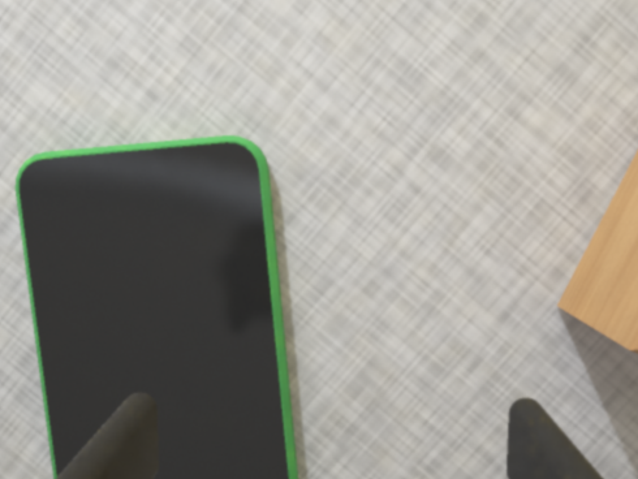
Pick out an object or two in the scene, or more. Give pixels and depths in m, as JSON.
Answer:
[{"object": "phone", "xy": [167, 323], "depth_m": 0.163}]

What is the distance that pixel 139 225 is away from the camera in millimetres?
160

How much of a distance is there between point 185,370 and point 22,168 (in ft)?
0.24

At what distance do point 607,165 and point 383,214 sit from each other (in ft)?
0.21

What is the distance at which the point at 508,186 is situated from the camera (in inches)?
6.43

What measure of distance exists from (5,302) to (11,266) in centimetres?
1.1

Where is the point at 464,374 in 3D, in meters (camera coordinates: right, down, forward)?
(0.043, 0.040, 0.170)

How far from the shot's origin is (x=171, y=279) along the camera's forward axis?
16.2 centimetres

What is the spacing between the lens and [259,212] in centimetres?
15.9

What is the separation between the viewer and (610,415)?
17.0 cm

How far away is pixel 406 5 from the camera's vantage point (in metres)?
0.16

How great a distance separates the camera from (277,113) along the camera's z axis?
0.536 feet

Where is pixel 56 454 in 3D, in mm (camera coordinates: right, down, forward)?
(-77, 63, 169)

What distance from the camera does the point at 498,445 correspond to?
6.78 inches

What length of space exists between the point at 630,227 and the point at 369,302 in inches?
2.86
